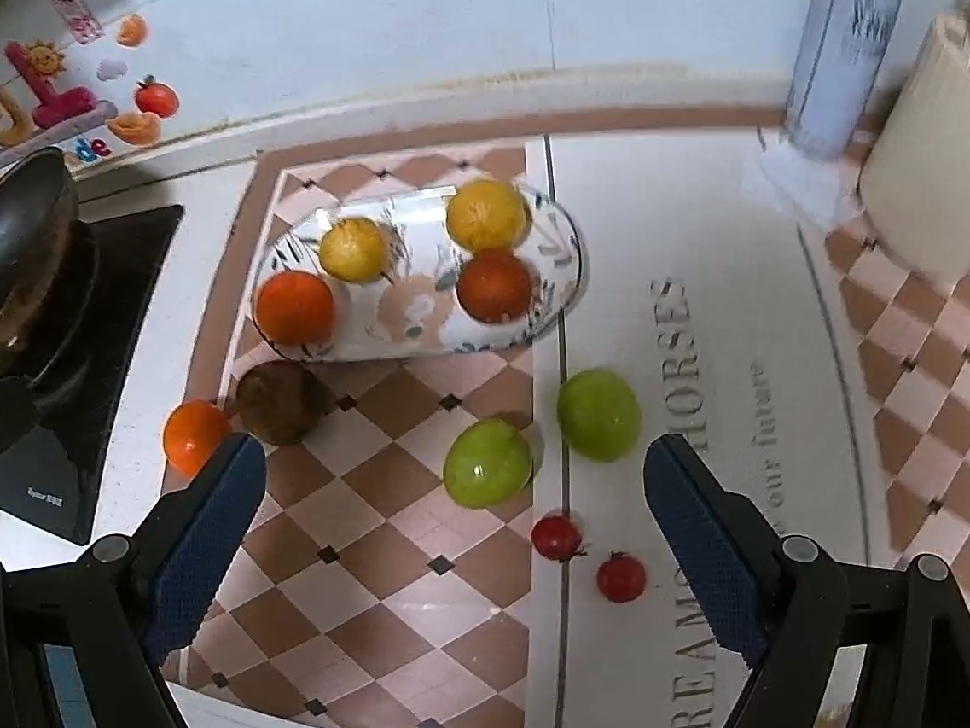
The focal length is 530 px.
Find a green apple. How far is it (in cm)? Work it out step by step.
Pixel: (487, 468)
Edge pixels: (448, 493), (523, 436)
Apparent size = √((523 − 448)² + (493 − 436)²) = 94 px
Physical size ≈ 5.8 cm
Distance from the camera = focal length × physical size ÷ apparent size = 530 × 5.8 ÷ 94 = 32.7 cm
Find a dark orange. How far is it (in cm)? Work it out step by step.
Pixel: (293, 310)
Edge pixels: (294, 270), (294, 345)
Apparent size = 345 − 270 = 75 px
Physical size ≈ 5.7 cm
Distance from the camera = focal length × physical size ÷ apparent size = 530 × 5.7 ÷ 75 = 40.3 cm
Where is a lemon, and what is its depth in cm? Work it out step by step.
Pixel: (487, 213)
Edge pixels: (446, 218), (526, 211)
Apparent size = √((526 − 446)² + (218 − 211)²) = 80 px
Physical size ≈ 6.1 cm
Distance from the camera = focal length × physical size ÷ apparent size = 530 × 6.1 ÷ 80 = 40.4 cm
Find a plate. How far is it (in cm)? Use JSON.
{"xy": [406, 313], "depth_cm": 41.6}
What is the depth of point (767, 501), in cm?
29.0
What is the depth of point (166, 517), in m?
0.08
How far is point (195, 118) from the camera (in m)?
0.54
